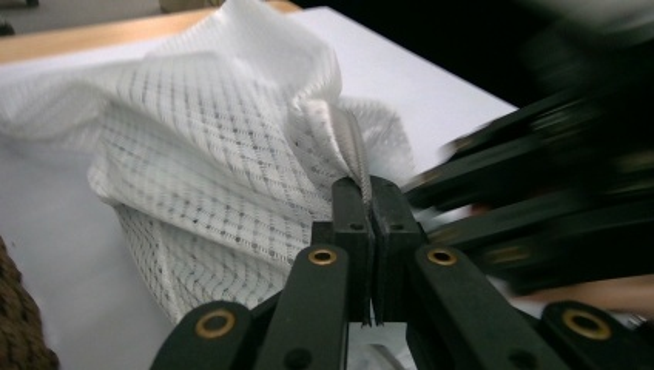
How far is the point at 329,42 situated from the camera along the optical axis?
0.435m

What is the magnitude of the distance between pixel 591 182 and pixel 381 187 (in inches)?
2.71

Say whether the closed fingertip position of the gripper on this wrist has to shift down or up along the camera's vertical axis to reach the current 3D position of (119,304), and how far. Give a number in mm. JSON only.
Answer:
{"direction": "down", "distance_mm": 56}

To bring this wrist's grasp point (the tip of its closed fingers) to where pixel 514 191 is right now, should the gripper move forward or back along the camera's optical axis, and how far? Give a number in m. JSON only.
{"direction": "forward", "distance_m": 0.028}

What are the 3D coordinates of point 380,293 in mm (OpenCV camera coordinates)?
(12, 26, 79)

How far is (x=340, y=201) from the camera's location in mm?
95

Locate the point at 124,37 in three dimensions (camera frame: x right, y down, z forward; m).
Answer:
(-0.233, -0.170, 0.381)

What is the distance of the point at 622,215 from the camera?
96mm

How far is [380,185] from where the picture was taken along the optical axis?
10.5 cm

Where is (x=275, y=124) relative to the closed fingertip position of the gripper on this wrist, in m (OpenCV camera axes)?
(-0.031, -0.032, 0.023)

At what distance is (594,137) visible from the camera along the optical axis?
11.5cm

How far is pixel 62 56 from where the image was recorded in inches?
12.78

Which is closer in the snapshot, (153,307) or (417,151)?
(153,307)

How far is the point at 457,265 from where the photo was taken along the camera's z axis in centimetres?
6.7

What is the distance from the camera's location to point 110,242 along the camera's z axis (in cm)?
19.8

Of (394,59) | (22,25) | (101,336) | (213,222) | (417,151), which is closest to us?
(213,222)

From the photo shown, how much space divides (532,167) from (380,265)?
3.63 inches

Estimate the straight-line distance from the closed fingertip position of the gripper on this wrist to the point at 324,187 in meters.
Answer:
0.020

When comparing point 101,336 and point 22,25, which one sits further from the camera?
point 22,25

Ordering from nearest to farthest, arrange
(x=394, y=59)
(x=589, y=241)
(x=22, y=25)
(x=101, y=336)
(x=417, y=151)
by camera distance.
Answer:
(x=589, y=241), (x=101, y=336), (x=417, y=151), (x=394, y=59), (x=22, y=25)

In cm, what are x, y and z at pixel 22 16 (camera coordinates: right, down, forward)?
(-127.6, -70.9, 139.8)

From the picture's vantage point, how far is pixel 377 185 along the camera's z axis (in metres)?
0.106

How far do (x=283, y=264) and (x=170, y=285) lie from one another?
0.064 m

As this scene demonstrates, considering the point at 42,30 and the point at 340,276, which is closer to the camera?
the point at 340,276

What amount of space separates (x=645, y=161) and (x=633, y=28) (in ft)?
0.130

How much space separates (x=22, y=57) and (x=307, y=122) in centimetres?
35.5

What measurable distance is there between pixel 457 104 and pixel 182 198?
0.327m
